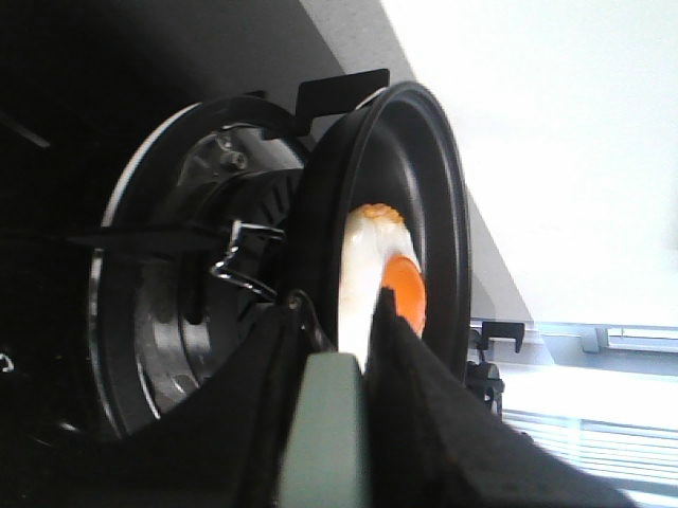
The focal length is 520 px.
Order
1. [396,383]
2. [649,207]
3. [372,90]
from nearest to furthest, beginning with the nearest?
[396,383] → [372,90] → [649,207]

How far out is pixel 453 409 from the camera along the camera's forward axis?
0.07m

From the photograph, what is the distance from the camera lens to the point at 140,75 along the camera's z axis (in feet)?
0.68

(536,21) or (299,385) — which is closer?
(299,385)

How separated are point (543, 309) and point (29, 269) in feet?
3.60

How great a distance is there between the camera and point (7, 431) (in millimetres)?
156

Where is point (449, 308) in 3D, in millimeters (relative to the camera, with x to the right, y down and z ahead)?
(60, 43, 286)

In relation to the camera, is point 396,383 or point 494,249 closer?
point 396,383

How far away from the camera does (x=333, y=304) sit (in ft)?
0.42

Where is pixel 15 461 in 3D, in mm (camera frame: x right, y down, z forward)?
(-98, 70, 158)

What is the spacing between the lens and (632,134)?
526mm

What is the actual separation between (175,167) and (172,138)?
12 mm

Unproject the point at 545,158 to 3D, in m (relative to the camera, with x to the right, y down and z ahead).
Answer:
(0.231, -0.082, 0.589)

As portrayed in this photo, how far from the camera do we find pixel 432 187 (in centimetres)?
27.6

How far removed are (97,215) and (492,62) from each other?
1.268 ft

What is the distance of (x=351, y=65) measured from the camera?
38.5 cm

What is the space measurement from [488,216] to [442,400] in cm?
70.5

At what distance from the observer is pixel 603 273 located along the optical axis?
2.888 ft

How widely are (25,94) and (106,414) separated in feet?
0.36

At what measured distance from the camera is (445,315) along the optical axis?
28.5 cm

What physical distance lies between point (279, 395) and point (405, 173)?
200mm

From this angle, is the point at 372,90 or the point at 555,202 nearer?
the point at 372,90

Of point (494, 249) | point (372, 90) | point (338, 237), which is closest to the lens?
point (338, 237)
